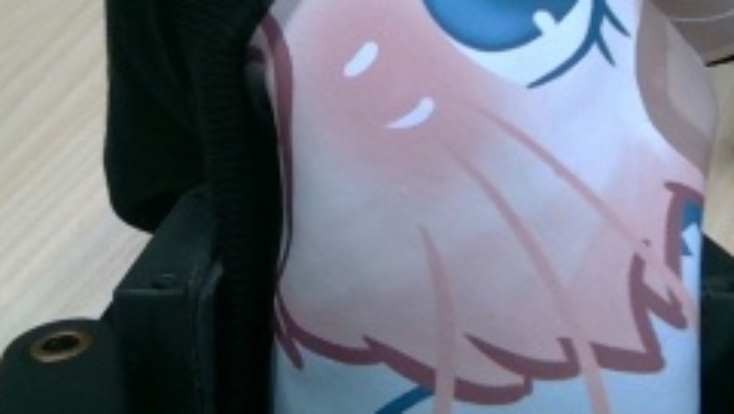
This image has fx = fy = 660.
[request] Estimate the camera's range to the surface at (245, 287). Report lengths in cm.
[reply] Around 7.4 cm.
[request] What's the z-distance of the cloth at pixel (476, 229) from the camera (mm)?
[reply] About 58 mm.
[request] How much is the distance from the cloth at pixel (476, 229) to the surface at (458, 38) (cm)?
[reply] Straight line: 1.8 cm.
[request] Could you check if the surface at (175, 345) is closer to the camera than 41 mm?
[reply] No.
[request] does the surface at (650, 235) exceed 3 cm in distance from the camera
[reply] Yes.
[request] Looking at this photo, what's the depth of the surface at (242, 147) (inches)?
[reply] Its depth is about 2.7 in.
